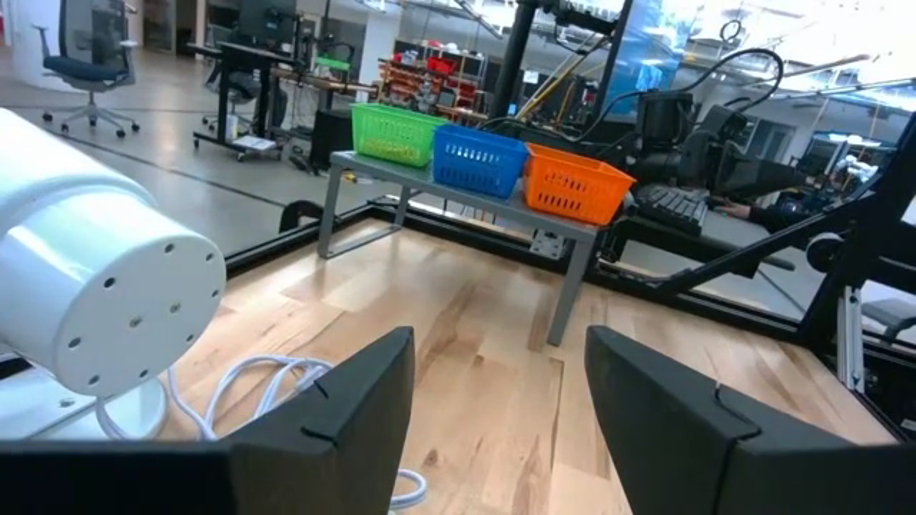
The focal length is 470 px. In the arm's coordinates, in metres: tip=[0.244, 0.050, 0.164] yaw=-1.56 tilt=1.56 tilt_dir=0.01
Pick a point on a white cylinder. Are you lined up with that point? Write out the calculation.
White cylinder: at (112, 278)
Where the gripper would land if lowered vertically: below the image
Error right in the image ≈ -0.155 m
Error up in the image ≈ 0.088 m
Image right, in the arm's axes = (cos(yaw), sin(yaw)) = (cos(-1.56), sin(-1.56)) = (0.011, -1.000)
Image up, in the arm's axes = (-sin(yaw), cos(yaw)) = (1.000, 0.011)
Move = error right × image right + error up × image up = -0.155 × (0.011, -1.000) + 0.088 × (1.000, 0.011) = (0.086, 0.156) m
New position = tip + move = (0.244, 0.050) + (0.086, 0.156) = (0.330, 0.206) m
Length of the move = √(0.086² + 0.156²) = 0.178 m
Lined up (within 0.02 m)? 0.178 ≥ 0.02, so no
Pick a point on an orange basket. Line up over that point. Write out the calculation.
Orange basket: at (577, 188)
Where the gripper would land if lowered vertically: below the image
Error right in the image ≈ 0.120 m
Error up in the image ≈ 0.402 m
Image right, in the arm's axes = (cos(yaw), sin(yaw)) = (cos(-1.56), sin(-1.56)) = (0.011, -1.000)
Image up, in the arm's axes = (-sin(yaw), cos(yaw)) = (1.000, 0.011)
Move = error right × image right + error up × image up = 0.120 × (0.011, -1.000) + 0.402 × (1.000, 0.011) = (0.403, -0.116) m
New position = tip + move = (0.244, 0.050) + (0.403, -0.116) = (0.647, -0.066) m
Length of the move = √(0.403² + (-0.116)²) = 0.419 m
Lined up before the move (within 0.02 m)? 0.419 ≥ 0.02, so no
